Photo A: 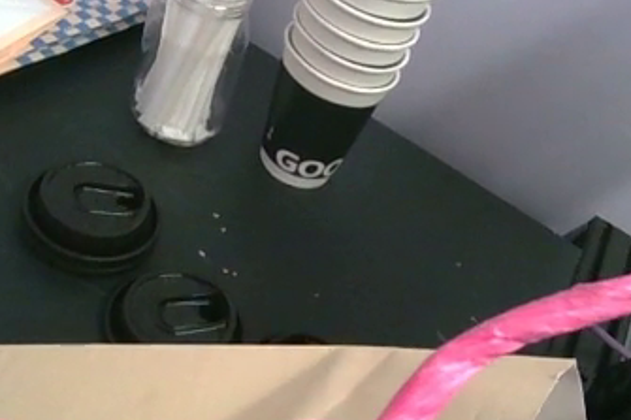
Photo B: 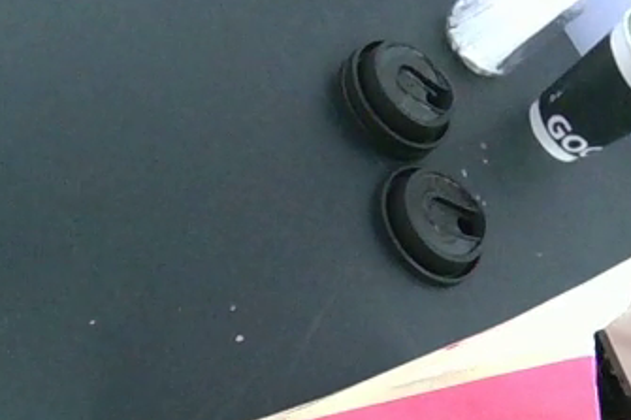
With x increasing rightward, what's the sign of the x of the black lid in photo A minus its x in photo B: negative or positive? Negative
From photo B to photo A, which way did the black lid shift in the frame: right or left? Left
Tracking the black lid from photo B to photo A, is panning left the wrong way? No
